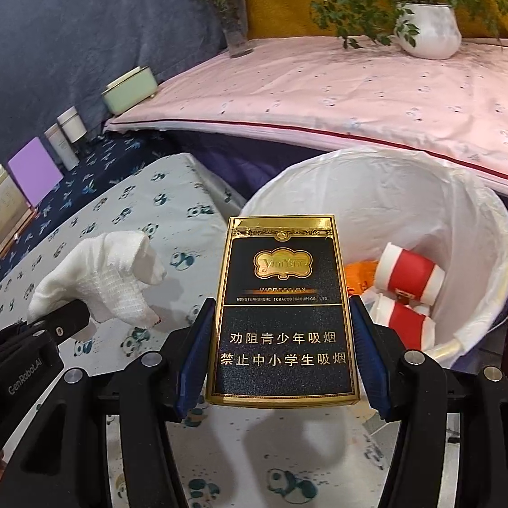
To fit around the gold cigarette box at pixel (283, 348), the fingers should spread 5.3 cm.
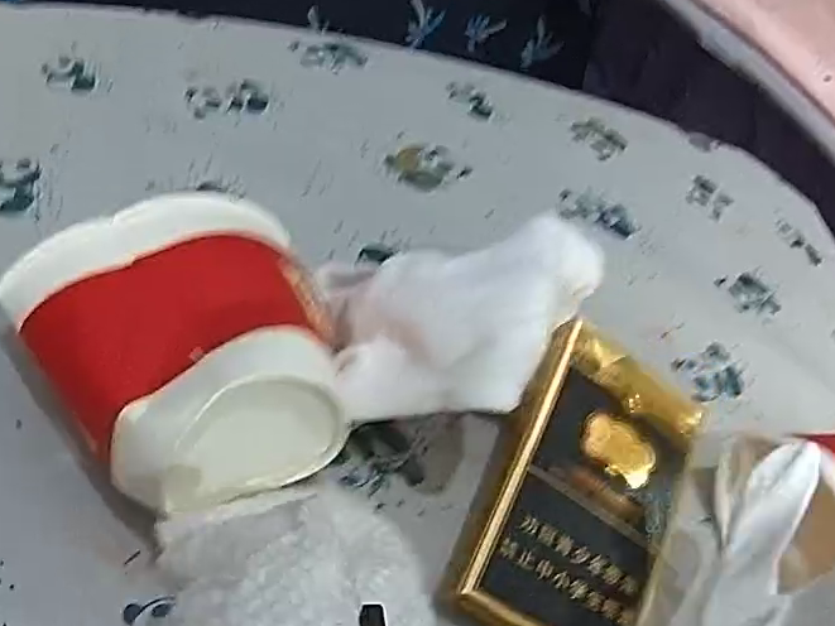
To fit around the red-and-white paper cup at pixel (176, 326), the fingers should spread 7.0 cm.
